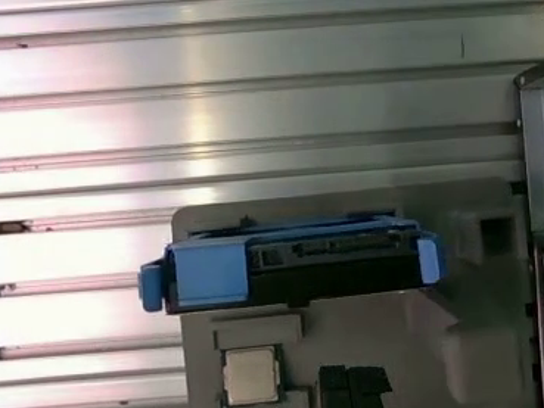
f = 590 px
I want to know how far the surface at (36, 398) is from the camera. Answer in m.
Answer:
Approximately 0.390 m.
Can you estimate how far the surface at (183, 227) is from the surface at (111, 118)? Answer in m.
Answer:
Approximately 0.086 m.
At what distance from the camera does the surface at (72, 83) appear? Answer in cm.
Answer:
Approximately 38.6 cm.
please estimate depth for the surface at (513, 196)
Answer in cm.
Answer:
Approximately 37.2 cm.
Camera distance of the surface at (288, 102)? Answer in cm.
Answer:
Approximately 37.9 cm.
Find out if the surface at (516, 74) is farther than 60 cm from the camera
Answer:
No.
